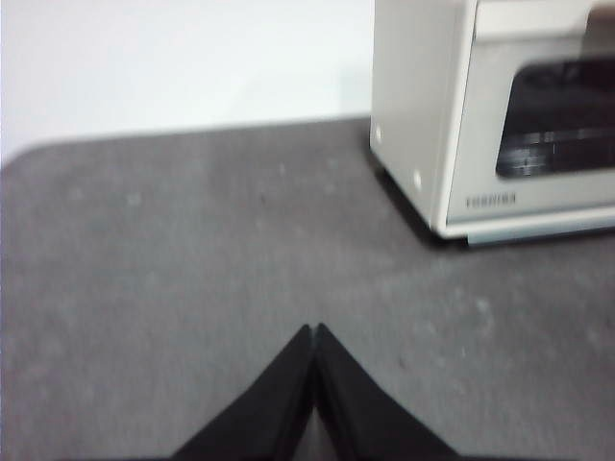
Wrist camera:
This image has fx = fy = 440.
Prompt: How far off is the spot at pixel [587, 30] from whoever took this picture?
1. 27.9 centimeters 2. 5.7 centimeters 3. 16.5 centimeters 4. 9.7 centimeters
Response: 1

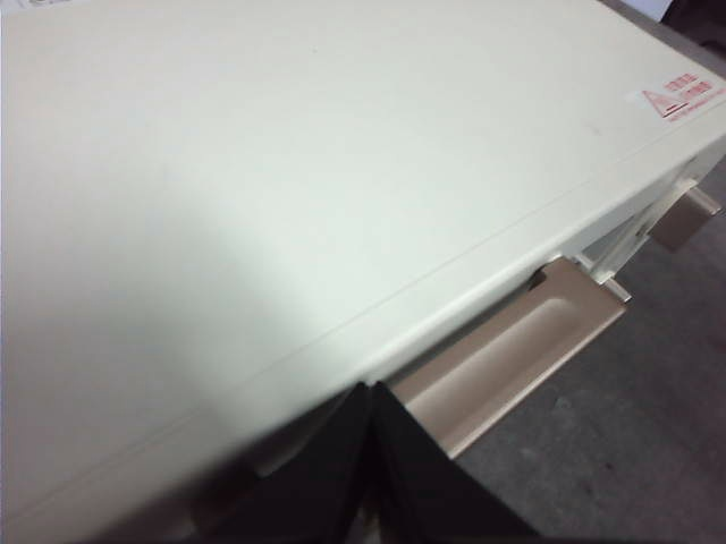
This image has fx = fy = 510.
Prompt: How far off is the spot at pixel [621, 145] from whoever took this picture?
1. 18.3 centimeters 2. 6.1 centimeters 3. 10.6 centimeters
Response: 1

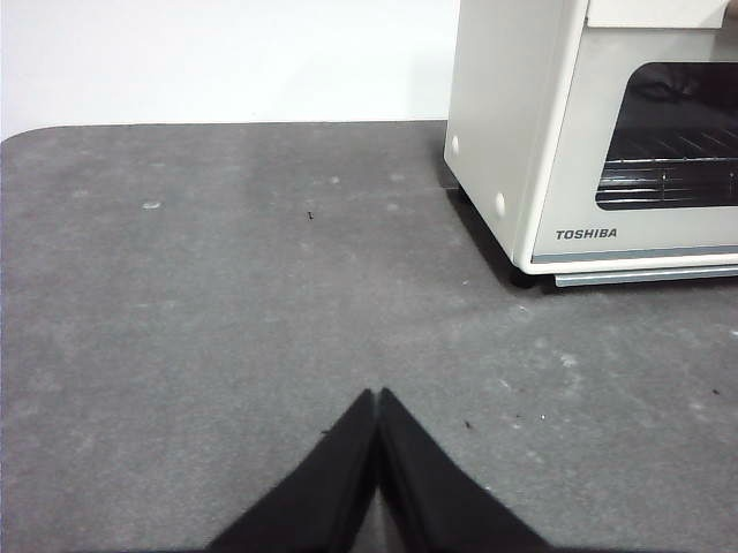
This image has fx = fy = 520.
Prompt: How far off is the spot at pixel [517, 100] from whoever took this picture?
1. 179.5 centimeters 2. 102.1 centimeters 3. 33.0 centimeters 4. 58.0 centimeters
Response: 3

